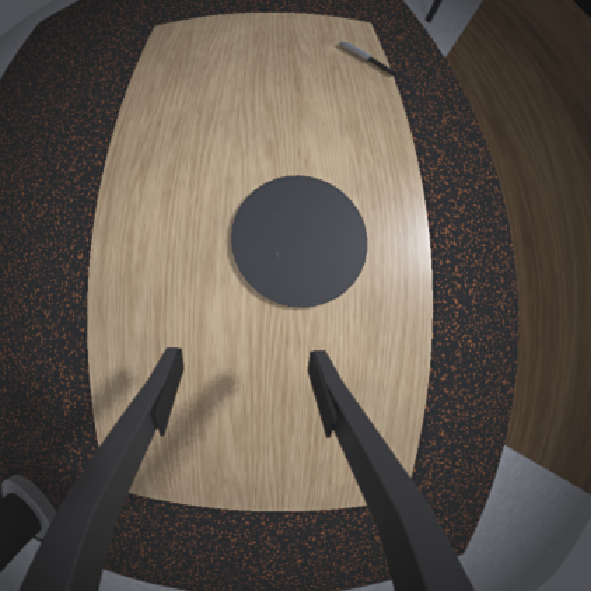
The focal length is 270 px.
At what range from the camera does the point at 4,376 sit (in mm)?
155

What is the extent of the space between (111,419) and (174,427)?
57 mm

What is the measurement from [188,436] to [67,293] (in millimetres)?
154

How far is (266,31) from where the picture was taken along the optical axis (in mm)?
202

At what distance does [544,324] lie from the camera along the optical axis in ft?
1.27

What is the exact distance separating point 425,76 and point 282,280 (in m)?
0.29

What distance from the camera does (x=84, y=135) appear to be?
0.18 m

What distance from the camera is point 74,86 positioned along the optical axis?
0.589ft

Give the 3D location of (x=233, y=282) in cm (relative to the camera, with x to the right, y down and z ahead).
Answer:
(-4.2, -0.9, 18.2)

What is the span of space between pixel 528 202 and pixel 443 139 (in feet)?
1.30

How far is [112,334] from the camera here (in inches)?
6.75

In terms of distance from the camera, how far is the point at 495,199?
0.694ft

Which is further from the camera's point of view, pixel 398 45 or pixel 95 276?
pixel 398 45

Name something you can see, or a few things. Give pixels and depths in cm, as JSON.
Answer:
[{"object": "plug", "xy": [364, 56], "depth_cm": 20.1}, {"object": "coaster", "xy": [299, 241], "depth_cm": 18.4}]

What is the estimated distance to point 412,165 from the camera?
20.2cm

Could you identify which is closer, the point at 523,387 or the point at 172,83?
the point at 172,83

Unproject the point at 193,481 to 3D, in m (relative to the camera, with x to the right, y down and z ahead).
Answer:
(-0.076, 0.147, 0.170)

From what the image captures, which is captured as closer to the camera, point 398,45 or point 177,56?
point 177,56
